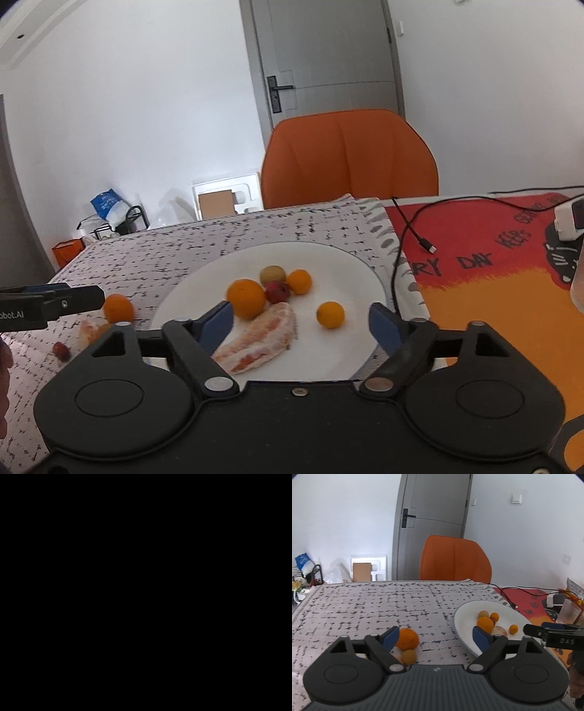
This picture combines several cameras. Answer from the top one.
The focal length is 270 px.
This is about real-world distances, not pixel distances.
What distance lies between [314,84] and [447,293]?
153.9 centimetres

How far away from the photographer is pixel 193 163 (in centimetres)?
168.1

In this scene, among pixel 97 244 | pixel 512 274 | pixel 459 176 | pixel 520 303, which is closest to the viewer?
pixel 520 303

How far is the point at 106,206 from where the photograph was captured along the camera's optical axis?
1.61m

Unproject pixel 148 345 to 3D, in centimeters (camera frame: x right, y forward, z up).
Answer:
(-5.3, 8.0, -3.7)

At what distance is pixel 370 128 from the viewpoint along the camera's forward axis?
71.0cm

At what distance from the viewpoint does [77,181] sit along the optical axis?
1701mm

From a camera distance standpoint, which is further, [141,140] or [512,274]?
[141,140]

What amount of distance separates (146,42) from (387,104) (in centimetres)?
166.7

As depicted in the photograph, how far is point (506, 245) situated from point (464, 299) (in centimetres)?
14.4

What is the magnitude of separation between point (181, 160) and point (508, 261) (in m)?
1.85

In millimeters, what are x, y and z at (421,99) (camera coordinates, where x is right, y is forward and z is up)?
(643, 1193, 743)

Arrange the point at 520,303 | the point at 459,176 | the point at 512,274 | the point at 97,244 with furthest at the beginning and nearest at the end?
the point at 459,176, the point at 97,244, the point at 512,274, the point at 520,303

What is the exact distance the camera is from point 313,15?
1216 mm

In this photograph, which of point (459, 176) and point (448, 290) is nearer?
point (448, 290)

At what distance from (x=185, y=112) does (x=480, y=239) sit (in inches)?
69.34

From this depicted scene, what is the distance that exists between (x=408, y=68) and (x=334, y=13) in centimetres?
56.4

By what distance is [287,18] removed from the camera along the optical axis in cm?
122.6

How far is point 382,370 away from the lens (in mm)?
62

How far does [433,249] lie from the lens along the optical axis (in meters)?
0.32

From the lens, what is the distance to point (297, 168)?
692mm

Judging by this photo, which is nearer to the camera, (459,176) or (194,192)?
(459,176)

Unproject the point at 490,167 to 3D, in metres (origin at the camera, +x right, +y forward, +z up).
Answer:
(0.673, 0.762, 0.258)
